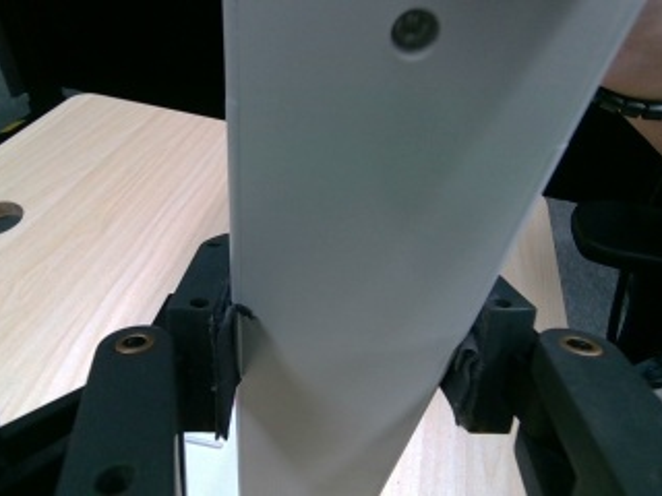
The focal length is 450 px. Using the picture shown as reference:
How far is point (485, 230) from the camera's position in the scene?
0.067m

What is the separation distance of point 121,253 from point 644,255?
1.529 ft

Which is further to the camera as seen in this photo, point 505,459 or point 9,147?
point 9,147

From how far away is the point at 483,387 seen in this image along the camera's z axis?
0.085 meters

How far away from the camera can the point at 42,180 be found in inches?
17.25

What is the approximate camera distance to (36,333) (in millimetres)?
316

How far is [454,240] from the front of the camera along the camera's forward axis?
0.225 ft

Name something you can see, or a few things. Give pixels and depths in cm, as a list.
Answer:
- lamp stem (373,257): 7.1 cm

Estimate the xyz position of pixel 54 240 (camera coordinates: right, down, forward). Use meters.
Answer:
(-0.248, -0.007, 0.382)

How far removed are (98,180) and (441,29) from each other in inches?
18.68

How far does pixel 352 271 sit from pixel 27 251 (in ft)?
1.316

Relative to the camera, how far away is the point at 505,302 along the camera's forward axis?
0.086 meters

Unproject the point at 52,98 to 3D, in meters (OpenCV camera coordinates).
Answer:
(-0.897, -0.485, 1.371)

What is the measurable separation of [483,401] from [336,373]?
0.028 m

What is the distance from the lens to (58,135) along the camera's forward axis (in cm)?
49.8

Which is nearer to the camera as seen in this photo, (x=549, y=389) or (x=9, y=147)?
(x=549, y=389)

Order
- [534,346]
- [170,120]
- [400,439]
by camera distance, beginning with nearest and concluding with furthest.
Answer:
[534,346], [400,439], [170,120]

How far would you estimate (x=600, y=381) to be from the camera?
0.218ft
